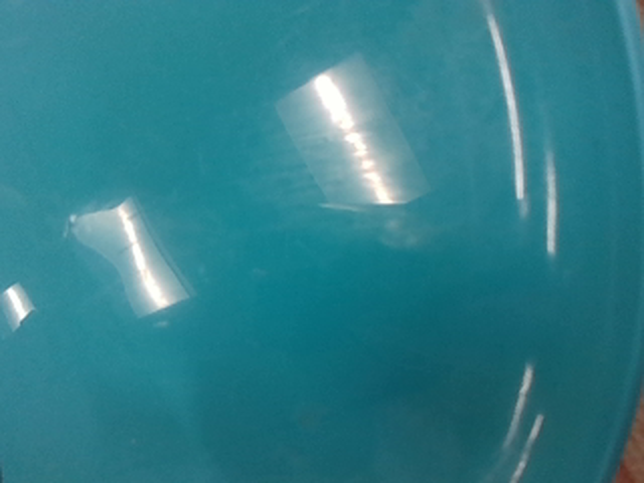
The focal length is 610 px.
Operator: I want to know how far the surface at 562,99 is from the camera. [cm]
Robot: Close to 6.6 centimetres.
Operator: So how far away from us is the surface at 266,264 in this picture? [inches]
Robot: The depth is 3.4 inches.
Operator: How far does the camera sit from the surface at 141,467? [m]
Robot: About 0.099 metres.
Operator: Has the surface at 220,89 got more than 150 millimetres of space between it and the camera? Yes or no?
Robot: No.
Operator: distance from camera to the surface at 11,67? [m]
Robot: That's 0.100 metres.
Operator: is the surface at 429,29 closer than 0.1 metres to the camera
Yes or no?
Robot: Yes.
